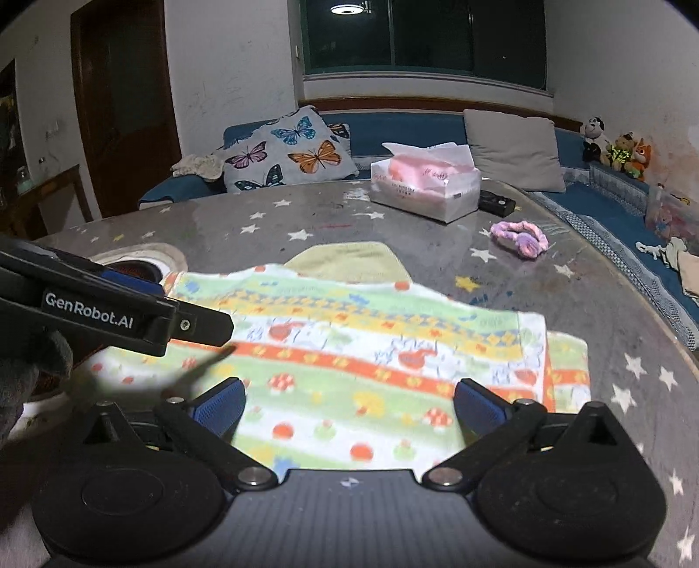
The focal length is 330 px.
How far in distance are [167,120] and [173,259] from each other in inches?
76.28

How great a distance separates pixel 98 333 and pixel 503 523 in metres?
0.13

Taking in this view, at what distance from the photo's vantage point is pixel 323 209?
0.41m

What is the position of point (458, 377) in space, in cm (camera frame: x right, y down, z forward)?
(5.9, 4.0, 16.5)

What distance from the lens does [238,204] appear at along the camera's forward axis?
1.513 ft

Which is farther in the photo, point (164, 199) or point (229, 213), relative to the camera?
point (164, 199)

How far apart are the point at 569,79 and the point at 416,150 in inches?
101.71

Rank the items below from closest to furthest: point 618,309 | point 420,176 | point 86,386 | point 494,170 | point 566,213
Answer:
point 86,386, point 618,309, point 420,176, point 566,213, point 494,170

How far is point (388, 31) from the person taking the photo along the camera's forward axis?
183.5 cm

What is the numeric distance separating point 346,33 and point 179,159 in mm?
1549

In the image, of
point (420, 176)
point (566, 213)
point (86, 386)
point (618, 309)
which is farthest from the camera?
point (566, 213)

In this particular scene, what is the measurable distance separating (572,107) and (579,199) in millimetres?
1110

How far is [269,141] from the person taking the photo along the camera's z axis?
55.38 inches

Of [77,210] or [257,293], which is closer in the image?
[257,293]

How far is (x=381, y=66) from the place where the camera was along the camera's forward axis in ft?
6.58

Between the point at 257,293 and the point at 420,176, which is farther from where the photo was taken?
the point at 420,176

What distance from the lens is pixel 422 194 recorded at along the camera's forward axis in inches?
14.03

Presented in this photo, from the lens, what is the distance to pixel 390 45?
1.91m

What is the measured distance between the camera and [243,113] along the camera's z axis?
64.95 inches

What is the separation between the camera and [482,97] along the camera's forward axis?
196.8 cm

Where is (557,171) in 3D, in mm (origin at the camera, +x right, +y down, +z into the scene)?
(1194, -754, 1481)

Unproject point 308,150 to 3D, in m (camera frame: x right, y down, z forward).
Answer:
(-0.191, -0.719, 1.402)

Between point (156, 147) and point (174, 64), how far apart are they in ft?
2.17
